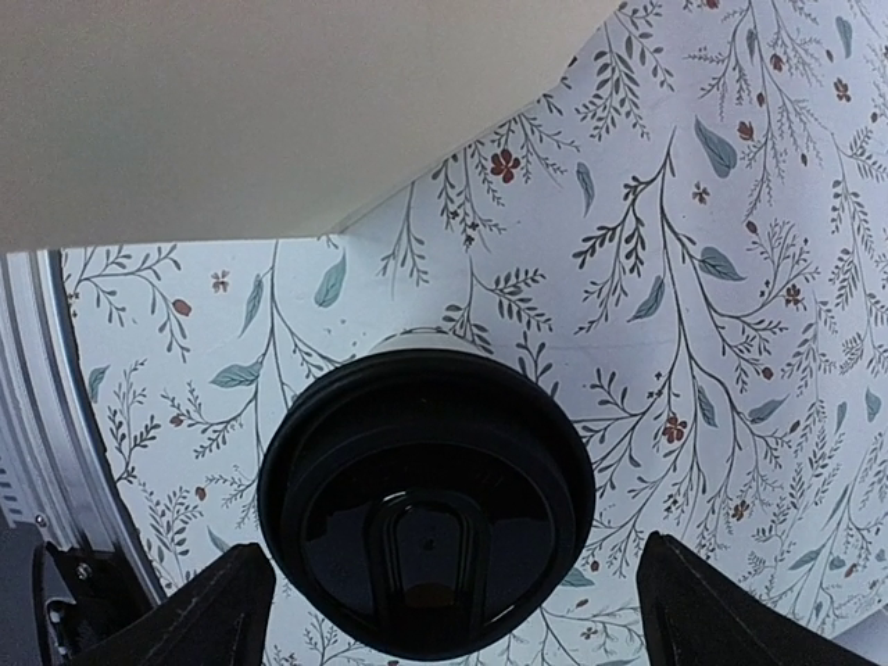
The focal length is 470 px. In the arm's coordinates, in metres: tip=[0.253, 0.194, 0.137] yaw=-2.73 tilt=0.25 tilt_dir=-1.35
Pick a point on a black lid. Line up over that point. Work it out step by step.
Black lid: at (426, 489)
Spot straight below the gripper: (450, 555)
Gap right in the picture ≈ -0.004 m
Gap up in the picture ≈ 0.018 m
Picture right, in the arm's axes = (cos(yaw), sin(yaw)) = (cos(-2.73), sin(-2.73)) = (-0.916, -0.400)
Picture up, in the arm's axes = (-sin(yaw), cos(yaw)) = (0.400, -0.916)
Move = gap right × picture right + gap up × picture up = -0.004 × (-0.916, -0.400) + 0.018 × (0.400, -0.916) = (0.011, -0.015) m
Goal = tip + move = (0.253, 0.194) + (0.011, -0.015) = (0.264, 0.179) m
Length of the move = √(0.011² + (-0.015)²) = 0.019 m
Lined up before moving (within 0.02 m)? 0.019 < 0.02, so yes
